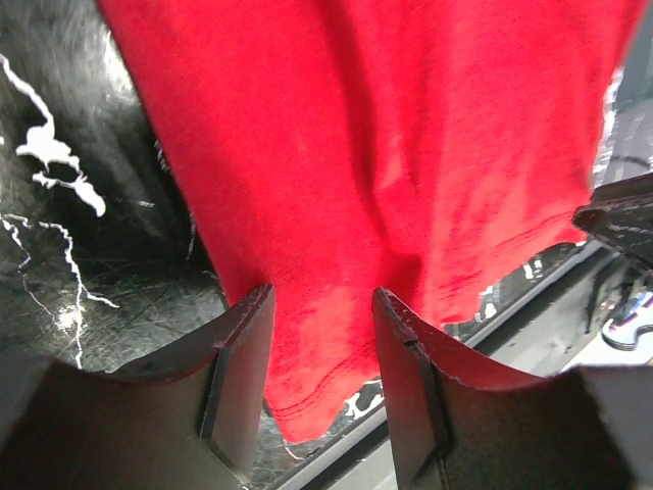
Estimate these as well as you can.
From where this photo was taken, how far away is the point at [61, 295]? Answer in a sentence.
Measured from the camera, the point at [61, 295] is 116mm away.

For this photo, is the point at [549, 143] or the point at [333, 128] closer to the camera? Answer in a sentence.
The nearer to the camera, of the point at [549, 143] and the point at [333, 128], is the point at [333, 128].

Let me know the depth of the point at [170, 187]. Answer in a sentence.
The point at [170, 187] is at a depth of 121mm.

